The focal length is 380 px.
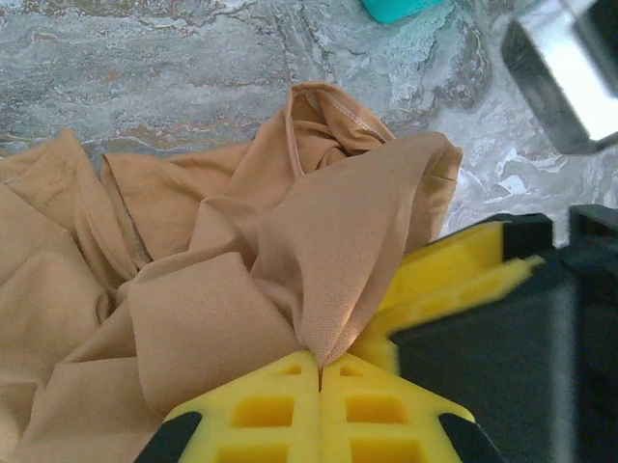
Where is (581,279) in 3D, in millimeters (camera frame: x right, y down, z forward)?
(51, 9, 71)

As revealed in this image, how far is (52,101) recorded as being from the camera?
0.684 ft

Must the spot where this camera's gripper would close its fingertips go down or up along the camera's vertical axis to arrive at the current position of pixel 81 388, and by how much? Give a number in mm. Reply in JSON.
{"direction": "down", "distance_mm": 25}

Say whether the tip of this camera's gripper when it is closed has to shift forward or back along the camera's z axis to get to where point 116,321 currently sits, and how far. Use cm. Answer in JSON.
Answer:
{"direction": "forward", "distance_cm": 6.8}

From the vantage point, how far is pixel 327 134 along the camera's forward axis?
0.848 ft

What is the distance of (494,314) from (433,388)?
0.069ft

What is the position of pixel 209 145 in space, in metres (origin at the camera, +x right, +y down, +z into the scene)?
(-0.067, -0.056, 0.242)

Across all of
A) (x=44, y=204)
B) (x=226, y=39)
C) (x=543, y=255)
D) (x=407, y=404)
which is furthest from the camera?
(x=226, y=39)

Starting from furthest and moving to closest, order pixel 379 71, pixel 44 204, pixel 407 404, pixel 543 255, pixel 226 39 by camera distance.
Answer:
pixel 379 71 > pixel 226 39 > pixel 44 204 > pixel 543 255 > pixel 407 404

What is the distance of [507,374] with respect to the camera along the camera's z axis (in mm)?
74

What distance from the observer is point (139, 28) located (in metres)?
0.238

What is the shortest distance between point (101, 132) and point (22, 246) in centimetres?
7.7

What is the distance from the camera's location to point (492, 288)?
0.083 m

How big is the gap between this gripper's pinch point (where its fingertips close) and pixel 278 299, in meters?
0.025

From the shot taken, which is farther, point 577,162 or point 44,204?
point 577,162

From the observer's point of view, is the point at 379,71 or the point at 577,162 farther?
the point at 577,162

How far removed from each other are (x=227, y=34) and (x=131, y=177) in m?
0.128

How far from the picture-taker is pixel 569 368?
71mm

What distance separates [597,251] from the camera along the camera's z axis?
0.255 feet

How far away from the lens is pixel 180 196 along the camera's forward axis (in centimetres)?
22.2

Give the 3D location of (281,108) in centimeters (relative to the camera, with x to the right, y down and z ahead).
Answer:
(-2.2, -8.3, 25.5)

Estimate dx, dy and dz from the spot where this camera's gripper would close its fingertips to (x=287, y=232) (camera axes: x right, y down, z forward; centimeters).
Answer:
(-0.9, -3.5, 1.7)

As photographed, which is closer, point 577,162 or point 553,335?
point 553,335

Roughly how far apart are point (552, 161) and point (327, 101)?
283mm

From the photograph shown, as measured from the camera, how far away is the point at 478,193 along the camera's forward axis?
33.7 cm

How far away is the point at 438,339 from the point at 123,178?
0.189 m

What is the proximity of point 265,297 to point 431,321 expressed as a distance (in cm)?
4.8
